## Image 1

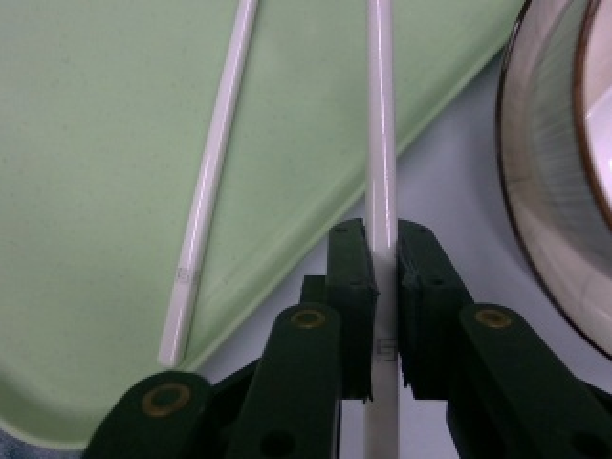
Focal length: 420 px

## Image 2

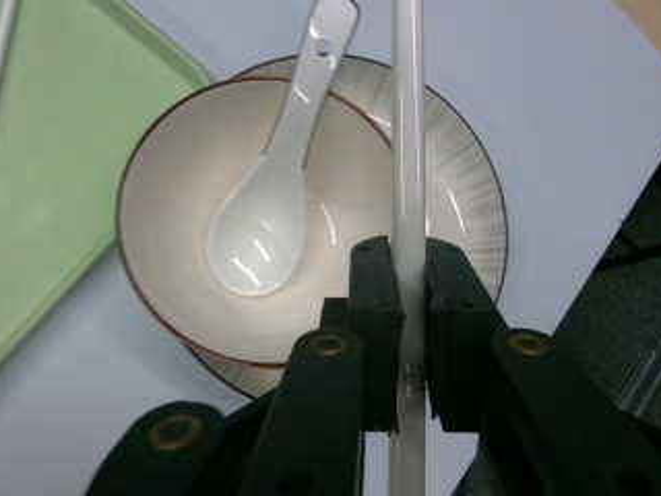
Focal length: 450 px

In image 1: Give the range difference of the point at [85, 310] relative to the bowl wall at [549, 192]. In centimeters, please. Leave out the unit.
4.4
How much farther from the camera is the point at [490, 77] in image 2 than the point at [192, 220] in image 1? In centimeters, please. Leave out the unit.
12.5
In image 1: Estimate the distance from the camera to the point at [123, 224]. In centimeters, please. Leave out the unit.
15.5
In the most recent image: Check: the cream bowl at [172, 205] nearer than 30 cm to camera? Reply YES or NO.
YES
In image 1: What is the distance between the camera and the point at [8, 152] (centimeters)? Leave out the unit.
15.4
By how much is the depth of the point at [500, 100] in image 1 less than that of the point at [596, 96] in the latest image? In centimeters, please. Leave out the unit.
16.1
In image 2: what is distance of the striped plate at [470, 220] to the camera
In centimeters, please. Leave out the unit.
24.6
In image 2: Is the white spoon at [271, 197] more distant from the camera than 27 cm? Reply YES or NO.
NO
